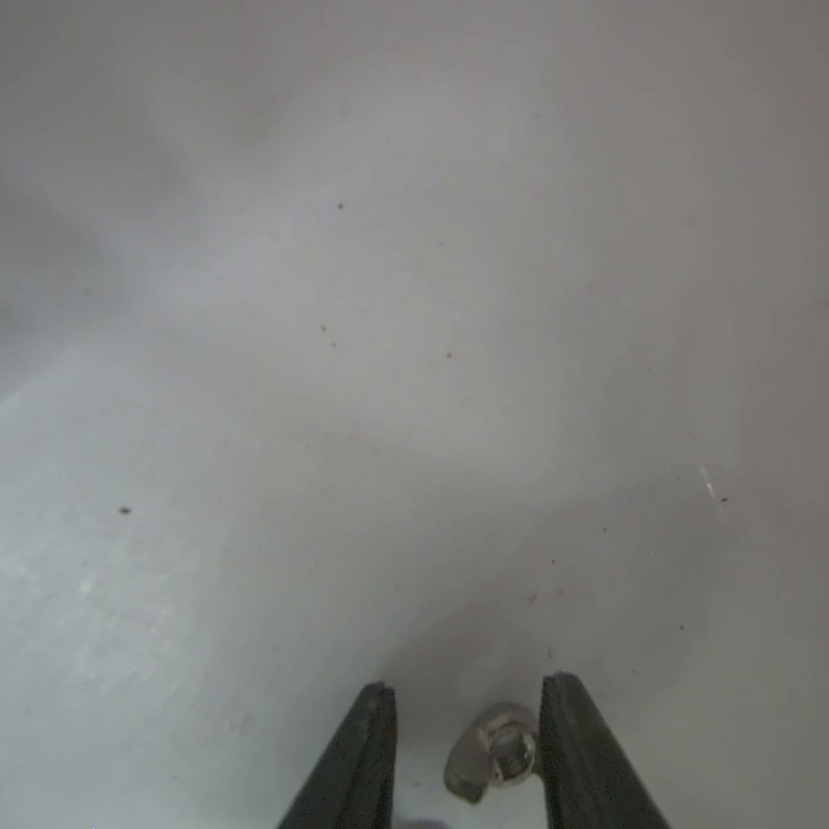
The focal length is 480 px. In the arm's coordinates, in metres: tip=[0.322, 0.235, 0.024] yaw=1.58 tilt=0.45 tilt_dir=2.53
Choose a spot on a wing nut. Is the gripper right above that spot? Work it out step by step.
Wing nut: pixel (490, 750)
Where the gripper would land: (433, 671)
Error right in the picture ≈ 0.012 m
Error up in the picture ≈ -0.015 m
Picture right, in the arm's axes = (cos(yaw), sin(yaw)) = (cos(1.58), sin(1.58)) = (-0.009, 1.000)
Picture up, in the arm's axes = (-sin(yaw), cos(yaw)) = (-1.000, -0.009)
Move = error right × picture right + error up × picture up = 0.012 × (-0.009, 1.000) + (-0.015) × (-1.000, -0.009) = (0.015, 0.012) m
Target = tip + move = (0.322, 0.235) + (0.015, 0.012) = (0.337, 0.247) m
Length of the move = √(0.015² + 0.012²) = 0.019 m
Lined up (within 0.02 m)? 0.019 < 0.02, so yes
